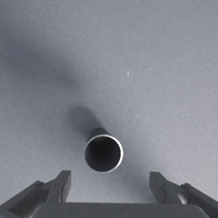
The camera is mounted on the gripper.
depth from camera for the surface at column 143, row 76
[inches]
About 13.7 in.
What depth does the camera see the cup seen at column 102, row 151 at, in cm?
About 30.5 cm.
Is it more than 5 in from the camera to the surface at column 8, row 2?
Yes.
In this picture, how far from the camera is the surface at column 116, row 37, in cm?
About 33.4 cm.
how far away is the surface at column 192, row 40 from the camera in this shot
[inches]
About 14.2 in.
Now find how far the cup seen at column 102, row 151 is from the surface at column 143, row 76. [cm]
About 20.6 cm.
